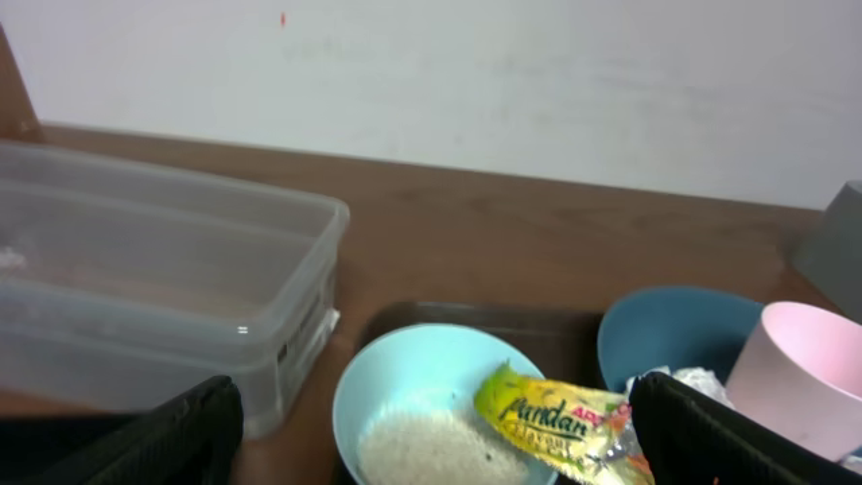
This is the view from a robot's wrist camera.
To list the cup at pixel (795,381) after the green-yellow wrapper at pixel (560,419) when naming things across the image from one edge to the other, which edge, left or right, do you begin at?

left

In standard pixel coordinates, does the cup at pixel (795,381) have a larger x-coordinate than the green-yellow wrapper at pixel (560,419)?

yes

